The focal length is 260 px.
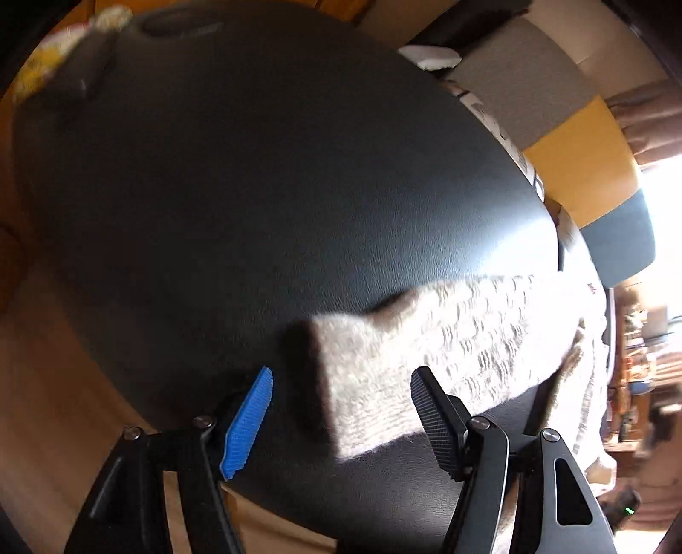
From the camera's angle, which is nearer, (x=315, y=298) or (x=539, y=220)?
(x=315, y=298)

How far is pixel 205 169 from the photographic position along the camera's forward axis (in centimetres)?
12.2

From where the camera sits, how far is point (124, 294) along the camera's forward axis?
9.5 cm

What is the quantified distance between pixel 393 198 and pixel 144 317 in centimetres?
16.9

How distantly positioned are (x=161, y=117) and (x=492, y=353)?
0.988 feet

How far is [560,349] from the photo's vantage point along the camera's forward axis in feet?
0.784

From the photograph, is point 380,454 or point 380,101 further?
point 380,101

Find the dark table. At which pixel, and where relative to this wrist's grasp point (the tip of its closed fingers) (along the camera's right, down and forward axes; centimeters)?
(256, 191), offset (-4.6, -9.4, 0.2)

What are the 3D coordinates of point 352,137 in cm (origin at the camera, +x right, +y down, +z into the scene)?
(1.0, -12.2, 17.1)

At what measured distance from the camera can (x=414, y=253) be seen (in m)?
0.168

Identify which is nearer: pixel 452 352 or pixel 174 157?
pixel 174 157

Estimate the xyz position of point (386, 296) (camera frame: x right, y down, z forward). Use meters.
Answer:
(0.027, -0.001, 0.152)

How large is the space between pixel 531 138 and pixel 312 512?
3.403 ft

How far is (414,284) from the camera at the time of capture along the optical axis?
163 millimetres

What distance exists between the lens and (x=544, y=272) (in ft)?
0.863

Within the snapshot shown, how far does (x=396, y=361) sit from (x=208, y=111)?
204 millimetres

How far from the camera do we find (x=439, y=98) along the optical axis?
26.0cm

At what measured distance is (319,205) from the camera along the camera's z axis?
0.482ft
